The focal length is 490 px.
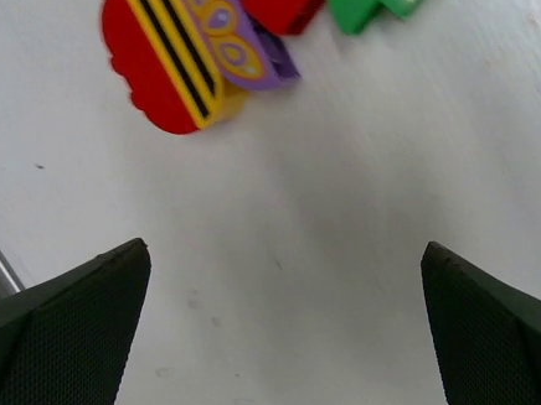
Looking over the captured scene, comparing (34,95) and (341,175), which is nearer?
(341,175)

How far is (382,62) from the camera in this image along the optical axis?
193 millimetres

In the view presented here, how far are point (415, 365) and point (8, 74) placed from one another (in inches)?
9.83

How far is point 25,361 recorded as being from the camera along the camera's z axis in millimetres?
89

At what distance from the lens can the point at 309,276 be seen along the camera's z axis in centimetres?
23.5

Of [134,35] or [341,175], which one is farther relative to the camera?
[341,175]

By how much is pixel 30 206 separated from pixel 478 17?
24.4cm

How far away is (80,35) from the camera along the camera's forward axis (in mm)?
233

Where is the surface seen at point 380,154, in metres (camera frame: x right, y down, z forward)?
(0.047, -0.021, 0.205)

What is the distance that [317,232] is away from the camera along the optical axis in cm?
22.6

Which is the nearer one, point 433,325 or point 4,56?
point 433,325

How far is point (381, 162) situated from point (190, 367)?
0.160 metres

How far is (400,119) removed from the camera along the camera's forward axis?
19.8 cm

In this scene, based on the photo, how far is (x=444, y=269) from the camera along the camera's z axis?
0.123m

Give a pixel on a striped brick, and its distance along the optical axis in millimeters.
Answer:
(161, 52), 188 millimeters

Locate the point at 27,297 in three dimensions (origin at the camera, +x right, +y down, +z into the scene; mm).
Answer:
(-49, 19, 102)

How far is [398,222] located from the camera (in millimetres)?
212

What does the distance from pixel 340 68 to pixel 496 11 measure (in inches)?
2.47
